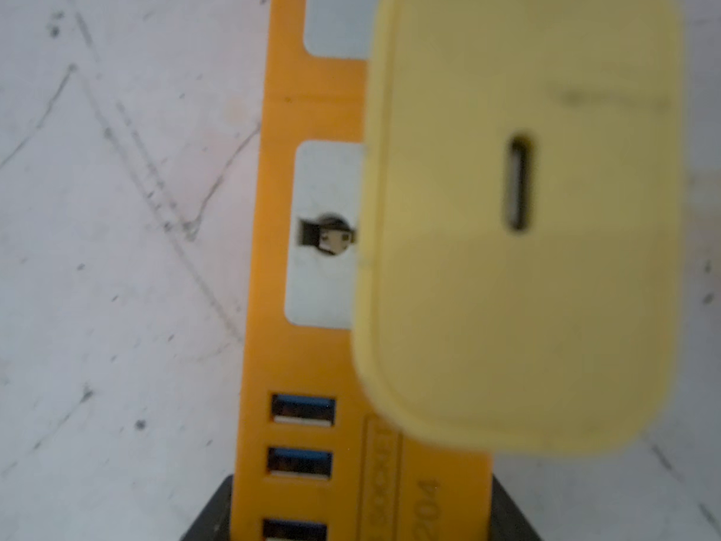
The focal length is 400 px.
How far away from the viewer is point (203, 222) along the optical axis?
0.362ft

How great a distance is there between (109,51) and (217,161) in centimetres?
4.2

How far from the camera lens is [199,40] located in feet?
0.36

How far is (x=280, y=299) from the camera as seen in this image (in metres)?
0.07

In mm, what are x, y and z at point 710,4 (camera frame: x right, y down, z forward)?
(98, -69, 113)

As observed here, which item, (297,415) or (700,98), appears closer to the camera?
(297,415)

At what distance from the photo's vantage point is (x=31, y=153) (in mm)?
109

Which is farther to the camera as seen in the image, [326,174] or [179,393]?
[179,393]

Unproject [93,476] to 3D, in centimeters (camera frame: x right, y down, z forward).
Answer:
(-7.5, 5.4, 11.0)

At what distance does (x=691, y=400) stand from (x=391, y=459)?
9.8 centimetres

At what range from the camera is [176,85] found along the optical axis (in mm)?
110

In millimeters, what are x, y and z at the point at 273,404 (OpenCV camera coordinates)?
(-15, 21, 68)

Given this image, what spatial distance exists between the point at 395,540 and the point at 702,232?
0.11 meters

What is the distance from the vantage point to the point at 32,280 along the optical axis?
10.9cm

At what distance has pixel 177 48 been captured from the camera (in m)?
0.11

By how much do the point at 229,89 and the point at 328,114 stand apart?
0.06 m

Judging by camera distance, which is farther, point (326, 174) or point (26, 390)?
point (26, 390)

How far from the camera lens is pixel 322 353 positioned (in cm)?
6.9

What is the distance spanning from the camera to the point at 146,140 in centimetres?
11.0

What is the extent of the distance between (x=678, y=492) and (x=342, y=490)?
104 mm

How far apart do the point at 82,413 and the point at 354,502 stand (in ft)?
0.29
